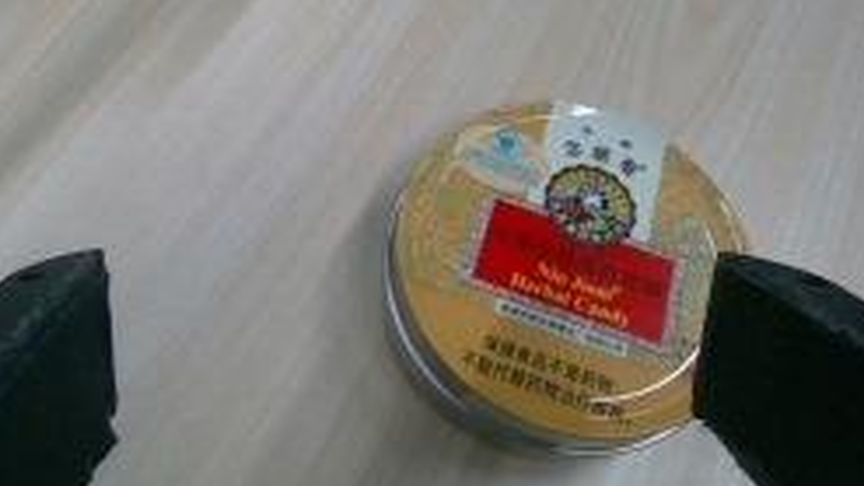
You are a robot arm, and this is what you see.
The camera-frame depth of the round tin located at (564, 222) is six inches.
